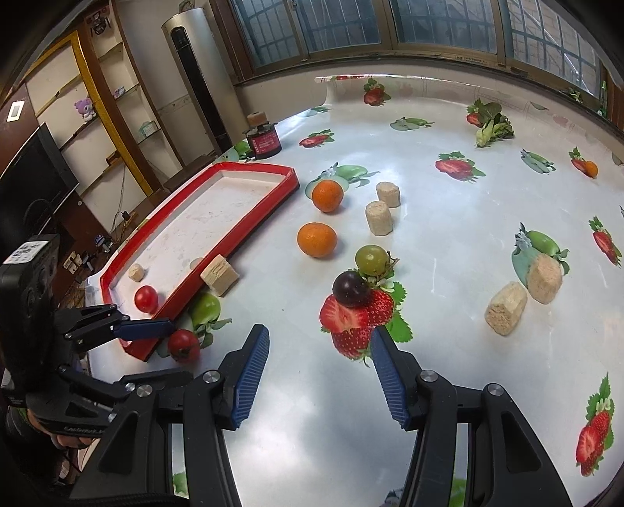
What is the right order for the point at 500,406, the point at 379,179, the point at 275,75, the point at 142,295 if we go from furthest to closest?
1. the point at 275,75
2. the point at 379,179
3. the point at 142,295
4. the point at 500,406

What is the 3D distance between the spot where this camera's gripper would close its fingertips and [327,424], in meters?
0.071

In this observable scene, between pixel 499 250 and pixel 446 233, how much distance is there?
5.9cm

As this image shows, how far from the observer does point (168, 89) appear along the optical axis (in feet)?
4.455

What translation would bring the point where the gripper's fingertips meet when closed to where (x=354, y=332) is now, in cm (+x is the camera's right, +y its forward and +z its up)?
(2.6, 4.8, -1.2)

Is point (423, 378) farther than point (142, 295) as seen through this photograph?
No

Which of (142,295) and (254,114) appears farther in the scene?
(254,114)

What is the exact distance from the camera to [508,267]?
172 mm

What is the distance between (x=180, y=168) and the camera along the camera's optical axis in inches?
69.55

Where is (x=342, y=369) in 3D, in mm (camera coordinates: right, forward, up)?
(17, 161, -73)

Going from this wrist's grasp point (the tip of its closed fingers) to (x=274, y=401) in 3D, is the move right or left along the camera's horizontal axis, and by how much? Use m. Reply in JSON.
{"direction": "left", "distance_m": 0.033}

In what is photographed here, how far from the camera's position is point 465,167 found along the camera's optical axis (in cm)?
27.6

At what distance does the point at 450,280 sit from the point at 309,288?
0.405ft

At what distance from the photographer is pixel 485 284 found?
17.1 centimetres

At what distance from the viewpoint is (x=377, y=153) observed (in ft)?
1.101

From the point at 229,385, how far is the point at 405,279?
0.164 metres

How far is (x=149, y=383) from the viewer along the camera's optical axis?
0.385ft

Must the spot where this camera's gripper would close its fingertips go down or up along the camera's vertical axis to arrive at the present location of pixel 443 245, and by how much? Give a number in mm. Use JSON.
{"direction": "up", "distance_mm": 59}

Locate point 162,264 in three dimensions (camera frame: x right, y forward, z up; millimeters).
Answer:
(-218, 286, 6)

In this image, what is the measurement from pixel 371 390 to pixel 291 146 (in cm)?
44.2

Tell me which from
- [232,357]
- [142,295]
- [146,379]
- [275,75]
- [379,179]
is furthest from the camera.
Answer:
[275,75]

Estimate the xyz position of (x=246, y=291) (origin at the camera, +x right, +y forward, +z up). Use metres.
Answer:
(-0.070, 0.226, -0.022)

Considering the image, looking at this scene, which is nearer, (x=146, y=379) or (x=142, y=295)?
(x=146, y=379)

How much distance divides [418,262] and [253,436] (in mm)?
198

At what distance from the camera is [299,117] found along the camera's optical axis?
51.9cm

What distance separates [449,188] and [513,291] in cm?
16.5

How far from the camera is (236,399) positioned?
0.069m
